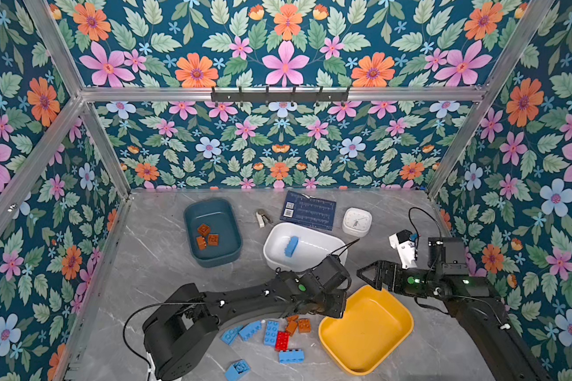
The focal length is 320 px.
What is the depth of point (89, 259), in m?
1.041
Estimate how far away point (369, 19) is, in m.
0.804
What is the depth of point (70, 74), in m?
0.880
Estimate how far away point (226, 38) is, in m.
0.839
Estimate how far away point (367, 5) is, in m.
0.780
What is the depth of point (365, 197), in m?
1.217
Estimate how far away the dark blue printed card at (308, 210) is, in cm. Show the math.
Real size ~ 18.1 cm
Opposite edges: (283, 204), (333, 216)
Apparent size = sqrt((333 - 283)**2 + (216 - 204)**2) = 51 px
Distance = focal length * real size / apparent size = 320 * 18.1 / 51 = 113.6 cm
